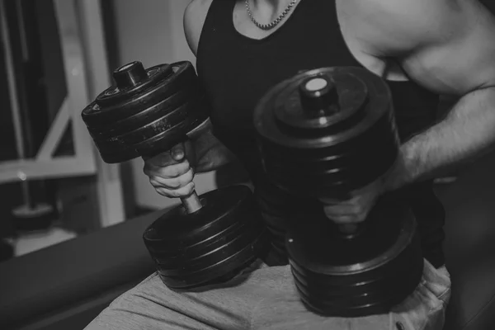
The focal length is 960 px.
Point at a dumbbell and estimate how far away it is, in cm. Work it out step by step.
Pixel: (335, 166)
Endpoints: (315, 69), (367, 314)
Span in the image = √((367 − 315)² + (314 − 69)²) = 250 px
Real span ≈ 38.8 cm
Distance = focal length × real span / span in the image = 960 × 38.8 / 250 = 149.0 cm
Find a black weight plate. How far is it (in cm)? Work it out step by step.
Pixel: (292, 85)
Endpoints: (254, 120), (389, 93)
Span in the image = √((389 − 254)² + (120 − 93)²) = 138 px
Real span ≈ 21.1 cm
Distance = focal length × real span / span in the image = 960 × 21.1 / 138 = 146.8 cm
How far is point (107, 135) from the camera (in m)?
1.681
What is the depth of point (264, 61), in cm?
172.8
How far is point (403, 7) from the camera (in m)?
1.554
